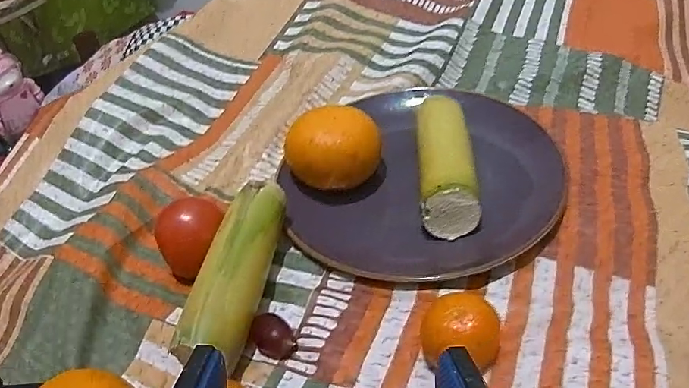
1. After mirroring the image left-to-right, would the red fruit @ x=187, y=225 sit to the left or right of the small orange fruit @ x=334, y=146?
Right.
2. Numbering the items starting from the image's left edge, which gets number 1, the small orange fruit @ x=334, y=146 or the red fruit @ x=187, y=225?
The red fruit.
